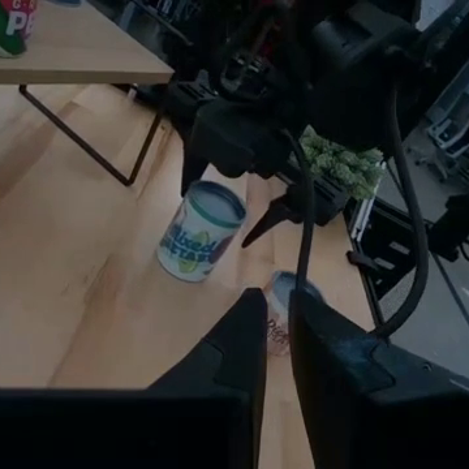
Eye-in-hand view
1. Tell me if the can near [210, 215] would slide into a 0.04 metres opening without touching the sides. True or false?
False
2. What's the distance from my viewpoint to the can near [210, 215]?
0.387 metres
3. Guess the length of the can near [210, 215].
0.101 metres
